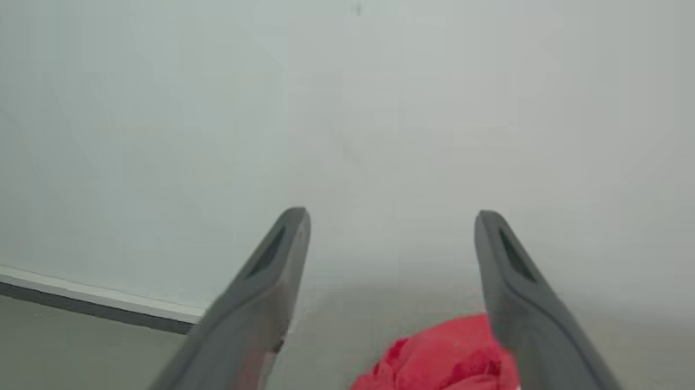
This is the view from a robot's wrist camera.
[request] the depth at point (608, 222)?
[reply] Point (608, 222) lies at roughly 21.3 inches from the camera.
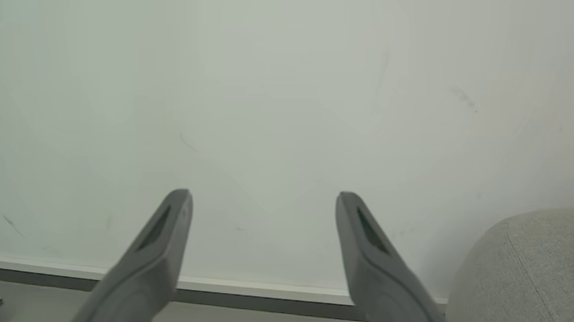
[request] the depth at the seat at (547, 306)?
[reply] The seat at (547, 306) lies at roughly 12.4 inches from the camera.
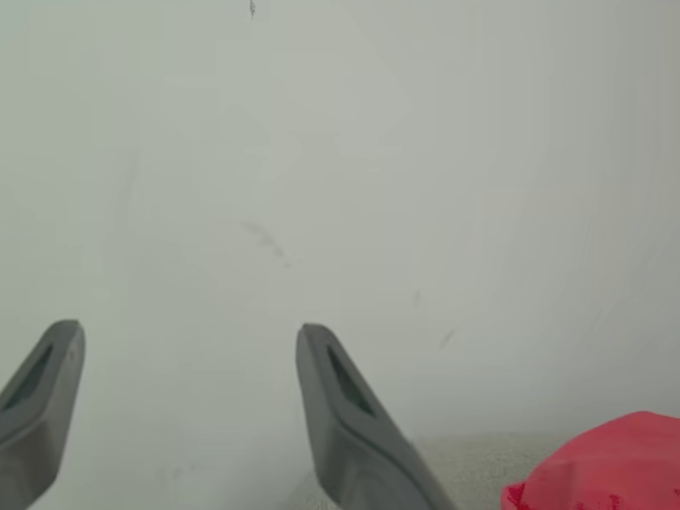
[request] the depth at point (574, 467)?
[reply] Point (574, 467) lies at roughly 9.5 inches from the camera.
